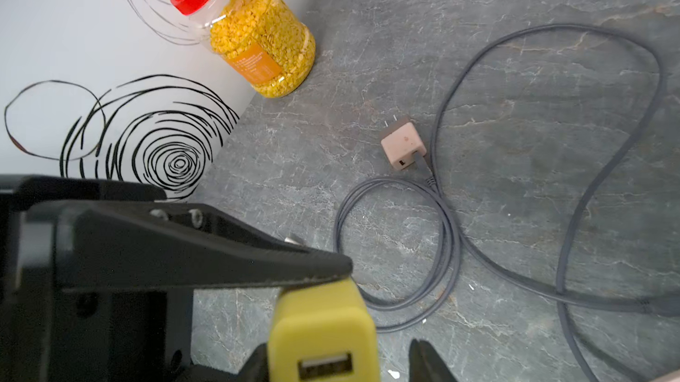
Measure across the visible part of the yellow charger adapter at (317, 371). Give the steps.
Real size ≈ 2.5 cm
Edge pixels: (269, 375), (379, 367)
Apparent size = √((379 − 269)² + (375 − 367)²) = 110 px
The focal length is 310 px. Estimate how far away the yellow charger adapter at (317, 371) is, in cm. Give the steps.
Depth = focal length × real size / apparent size = 310 × 2.5 / 110 = 7.0 cm
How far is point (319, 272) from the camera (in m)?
0.092
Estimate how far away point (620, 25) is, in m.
0.297
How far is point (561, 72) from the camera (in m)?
0.311
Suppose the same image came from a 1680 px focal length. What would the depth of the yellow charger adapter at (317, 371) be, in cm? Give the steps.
Depth = focal length × real size / apparent size = 1680 × 2.5 / 110 = 38.2 cm
